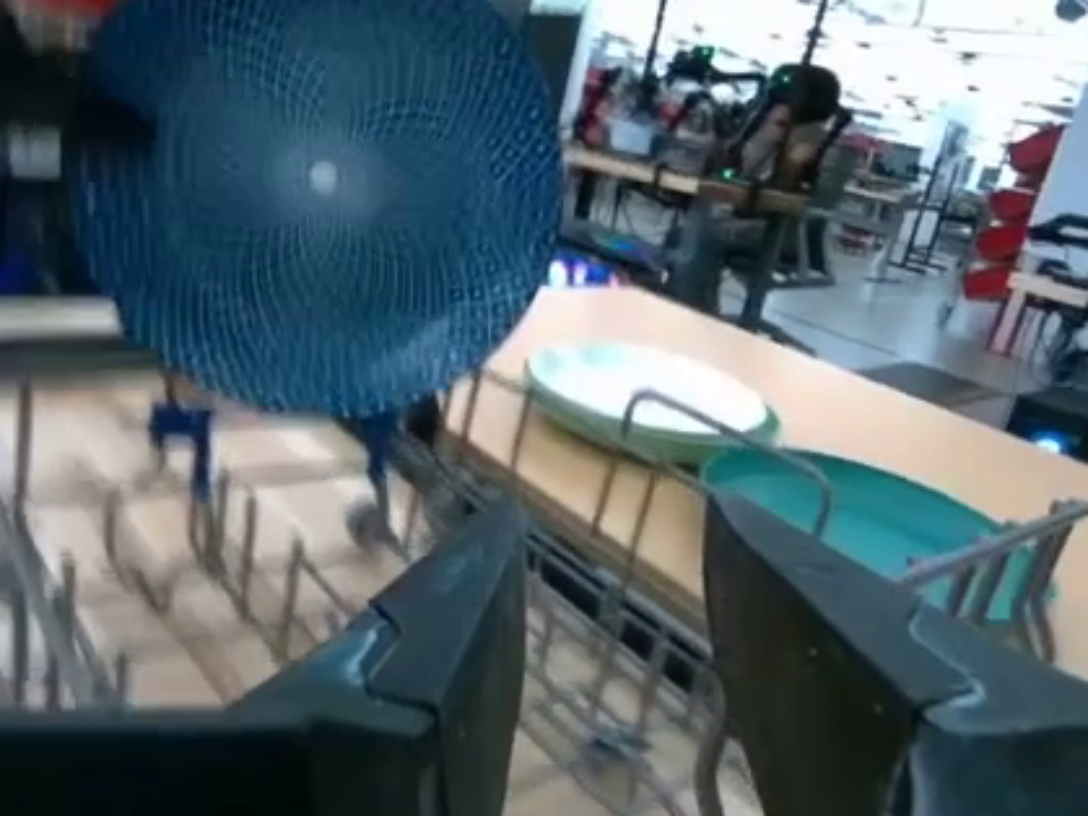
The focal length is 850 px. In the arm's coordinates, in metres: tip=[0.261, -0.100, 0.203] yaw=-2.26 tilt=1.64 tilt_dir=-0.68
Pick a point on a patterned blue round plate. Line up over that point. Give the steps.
Patterned blue round plate: pixel (315, 240)
Spot straight below the gripper: below the image
Offset right in the image ≈ -0.111 m
Offset up in the image ≈ 0.300 m
Image right, in the arm's axes = (cos(yaw), sin(yaw)) = (cos(-2.26), sin(-2.26)) = (-0.636, -0.772)
Image up, in the arm's axes = (-sin(yaw), cos(yaw)) = (0.772, -0.636)
Move = offset right × image right + offset up × image up = -0.111 × (-0.636, -0.772) + 0.300 × (0.772, -0.636) = (0.302, -0.105) m
Target = tip + move = (0.261, -0.100) + (0.302, -0.105) = (0.563, -0.205) m
Length of the move = √(0.302² + (-0.105)²) = 0.320 m
Already lined up (within 0.02 m)? 0.320 ≥ 0.02, so no
